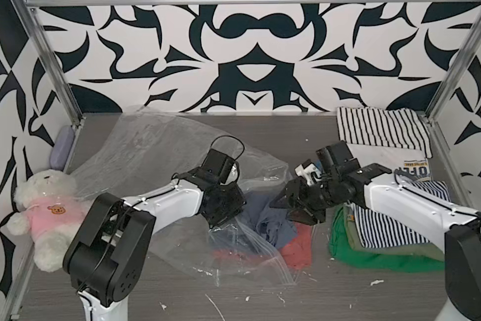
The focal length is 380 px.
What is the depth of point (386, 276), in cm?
88.9
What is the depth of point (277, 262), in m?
0.821
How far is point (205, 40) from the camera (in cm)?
106.1
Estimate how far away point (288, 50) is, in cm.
109.3
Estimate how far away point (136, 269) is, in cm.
51.9
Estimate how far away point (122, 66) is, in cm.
112.7
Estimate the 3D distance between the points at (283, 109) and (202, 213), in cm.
63.3
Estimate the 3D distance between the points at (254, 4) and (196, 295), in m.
0.735
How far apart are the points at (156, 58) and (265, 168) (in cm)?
47.1
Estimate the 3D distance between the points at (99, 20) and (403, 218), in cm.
89.0
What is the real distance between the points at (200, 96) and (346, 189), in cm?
67.5
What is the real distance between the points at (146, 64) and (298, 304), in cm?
78.1
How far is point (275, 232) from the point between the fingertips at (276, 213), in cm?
4.4
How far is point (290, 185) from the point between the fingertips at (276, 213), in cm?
8.9
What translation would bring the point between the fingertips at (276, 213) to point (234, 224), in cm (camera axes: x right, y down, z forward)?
-9.7, 3.1, 2.5
